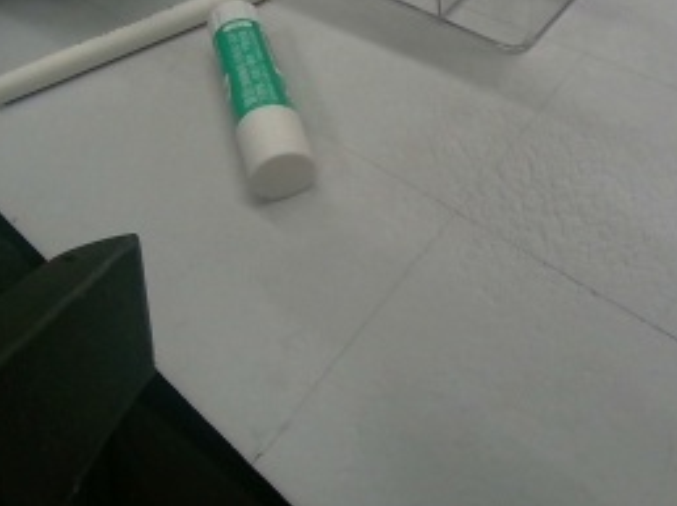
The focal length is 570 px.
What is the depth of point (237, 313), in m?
0.204
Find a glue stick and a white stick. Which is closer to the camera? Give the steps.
Glue stick: pixel (271, 142), depth: about 20.7 cm
White stick: pixel (98, 51), depth: about 27.7 cm
Depths: 20.7 < 27.7
Answer: glue stick
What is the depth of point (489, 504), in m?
0.161
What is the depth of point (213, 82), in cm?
26.5
